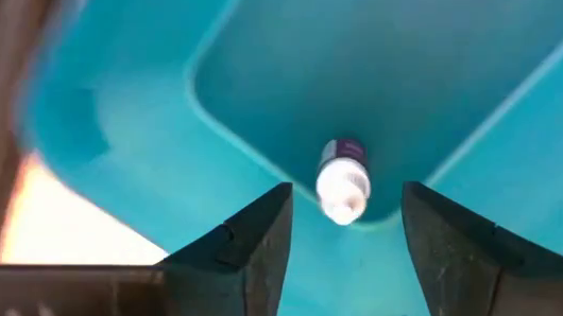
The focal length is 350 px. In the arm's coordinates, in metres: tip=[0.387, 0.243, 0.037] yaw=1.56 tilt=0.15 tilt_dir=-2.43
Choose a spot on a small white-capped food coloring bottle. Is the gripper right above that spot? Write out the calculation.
Small white-capped food coloring bottle: pixel (343, 182)
Going straight down, the gripper lands at: (351, 194)
Gap right in the picture ~ -0.003 m
Gap up in the picture ~ 0.003 m
Picture right, in the arm's axes = (cos(yaw), sin(yaw)) = (cos(1.56), sin(1.56)) = (0.011, 1.000)
Picture up, in the arm's axes = (-sin(yaw), cos(yaw)) = (-1.000, 0.011)
Move = gap right * picture right + gap up * picture up = -0.003 * (0.011, 1.000) + 0.003 * (-1.000, 0.011) = (-0.003, -0.003) m
Target = tip + move = (0.387, 0.243) + (-0.003, -0.003) = (0.384, 0.240) m
Length of the move = sqrt((-0.003)**2 + (-0.003)**2) = 0.004 m
Lined up (within 0.02 m)? 0.004 < 0.02, so yes
